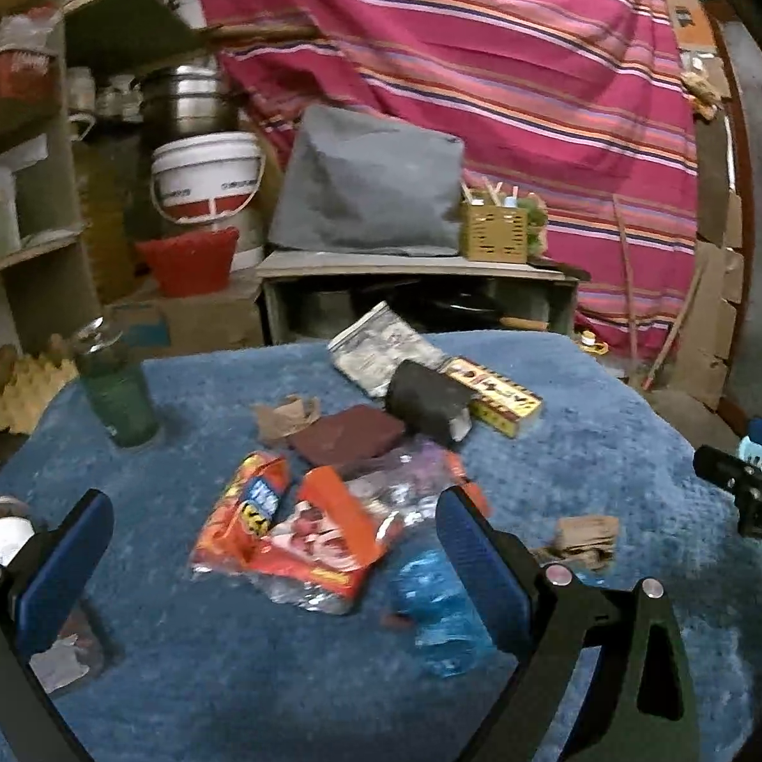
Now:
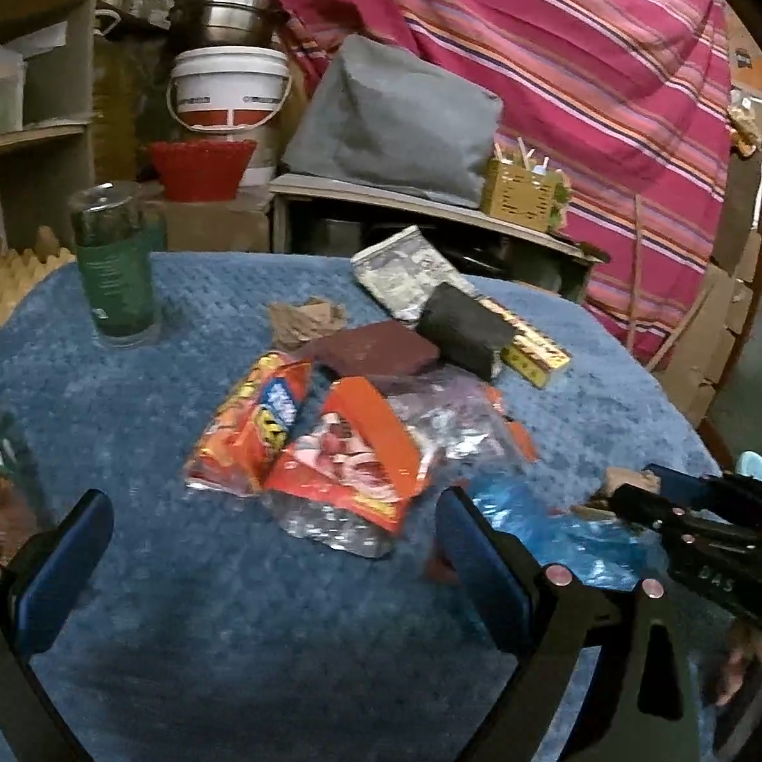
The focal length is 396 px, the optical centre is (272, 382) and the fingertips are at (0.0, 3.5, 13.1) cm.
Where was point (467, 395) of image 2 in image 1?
[428, 465]
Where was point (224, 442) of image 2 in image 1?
[214, 536]
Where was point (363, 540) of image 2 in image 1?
[331, 602]
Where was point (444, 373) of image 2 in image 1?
[410, 445]
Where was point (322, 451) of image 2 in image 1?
[295, 534]
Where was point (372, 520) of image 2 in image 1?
[329, 588]
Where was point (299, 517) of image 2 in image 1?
[281, 587]
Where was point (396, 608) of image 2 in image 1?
[361, 652]
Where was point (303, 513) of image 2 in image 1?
[284, 584]
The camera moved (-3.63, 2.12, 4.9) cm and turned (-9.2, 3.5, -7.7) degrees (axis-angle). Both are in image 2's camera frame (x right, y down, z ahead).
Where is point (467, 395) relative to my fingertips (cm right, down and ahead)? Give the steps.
In image 1: (428, 465)
Lens distortion: too large to triangulate
Estimated depth ≈ 23.1 cm
Right of the camera ≈ 12.5 cm
Down from the camera ≈ 0.8 cm
From the fingertips = (right, down, depth) − fingertips = (12.5, 0.8, 23.1) − (0.0, 3.5, 13.1) = (12.5, -2.7, 10.0) cm
Between the fingers? no
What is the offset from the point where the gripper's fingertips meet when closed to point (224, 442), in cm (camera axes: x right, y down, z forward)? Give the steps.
In image 1: (214, 536)
Lens distortion: too large to triangulate
Estimated depth ≈ 18.7 cm
Right of the camera = (x − centre x) × depth ÷ focal length = (224 − 272) × 18.7 ÷ 396 = -2.3 cm
Down from the camera = (y − centre y) × depth ÷ focal length = (442 − 382) × 18.7 ÷ 396 = 2.8 cm
From the fingertips = (right, down, depth) − fingertips = (-2.3, 2.8, 18.7) − (0.0, 3.5, 13.1) = (-2.3, -0.7, 5.6) cm
Between the fingers? no
